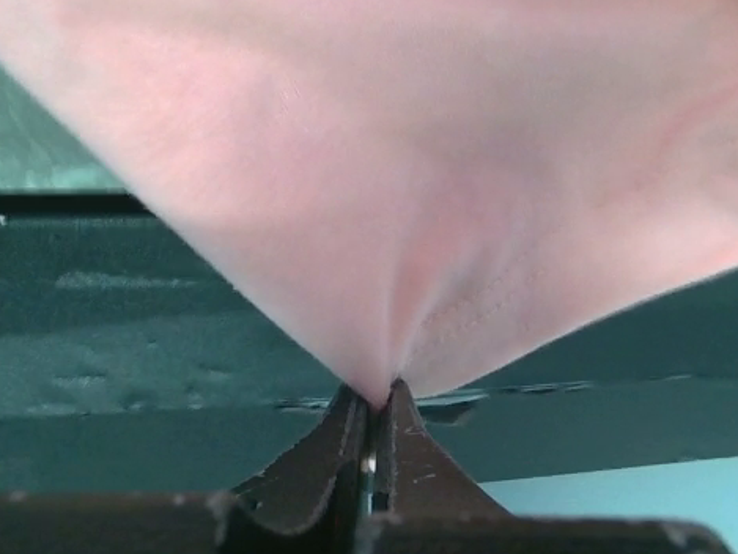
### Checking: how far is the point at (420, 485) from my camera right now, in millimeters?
The depth is 81 millimeters.

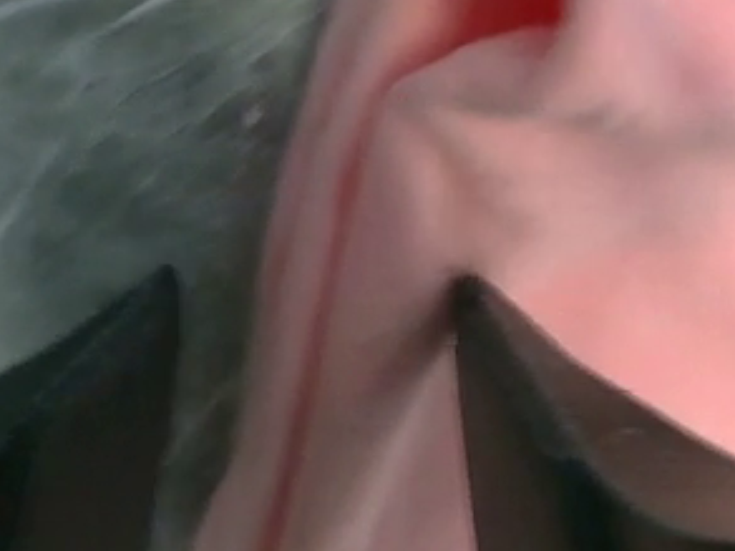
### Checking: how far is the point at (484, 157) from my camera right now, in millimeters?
The depth is 140 millimeters.

